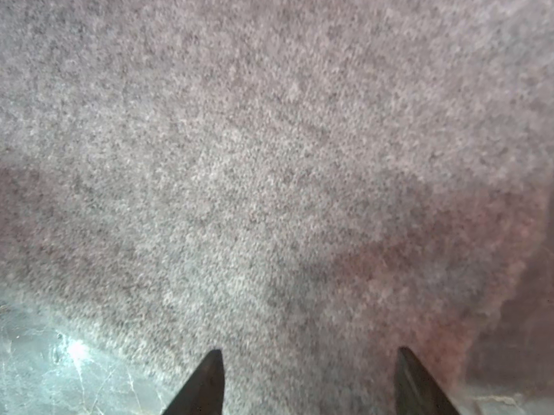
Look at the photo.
1. Tell me how the hand must move, in its own frame, to be at the scarf at pixel 272,124.
1.2 centimetres left, 5.4 centimetres up, 5.1 centimetres forward
